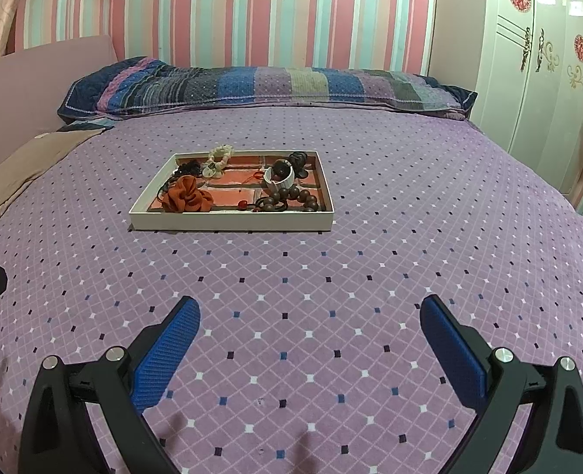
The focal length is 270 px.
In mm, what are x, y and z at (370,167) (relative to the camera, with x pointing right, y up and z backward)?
(185, 163, -598)

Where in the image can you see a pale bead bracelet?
(217, 157)

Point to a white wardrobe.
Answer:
(538,73)

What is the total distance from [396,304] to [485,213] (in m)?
0.354

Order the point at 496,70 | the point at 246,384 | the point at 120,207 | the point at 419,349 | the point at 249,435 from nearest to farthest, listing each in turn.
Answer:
the point at 249,435 → the point at 246,384 → the point at 419,349 → the point at 120,207 → the point at 496,70

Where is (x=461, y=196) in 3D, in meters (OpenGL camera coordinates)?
(0.379, 0.087, -0.509)

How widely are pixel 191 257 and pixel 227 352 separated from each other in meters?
0.157

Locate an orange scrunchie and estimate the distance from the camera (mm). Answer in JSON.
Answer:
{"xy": [187, 194], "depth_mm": 398}

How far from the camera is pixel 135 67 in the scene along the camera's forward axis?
1.194m

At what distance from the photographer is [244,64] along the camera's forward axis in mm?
1483

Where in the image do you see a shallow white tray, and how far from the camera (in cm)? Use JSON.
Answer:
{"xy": [229, 222], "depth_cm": 39.5}

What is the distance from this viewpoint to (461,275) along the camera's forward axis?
0.331m

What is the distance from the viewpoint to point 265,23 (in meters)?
1.310

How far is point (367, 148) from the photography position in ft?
2.256

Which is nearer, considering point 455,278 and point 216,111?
point 455,278

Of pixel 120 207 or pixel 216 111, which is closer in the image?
pixel 120 207

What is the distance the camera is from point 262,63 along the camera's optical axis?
1.486m

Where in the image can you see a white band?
(280, 176)

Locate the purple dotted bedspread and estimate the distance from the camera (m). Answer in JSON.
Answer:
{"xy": [394, 251], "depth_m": 0.377}

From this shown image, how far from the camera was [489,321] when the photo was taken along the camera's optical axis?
26.3cm

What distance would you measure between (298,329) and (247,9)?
1836mm

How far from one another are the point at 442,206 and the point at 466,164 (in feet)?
1.052

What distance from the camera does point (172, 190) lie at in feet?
1.221
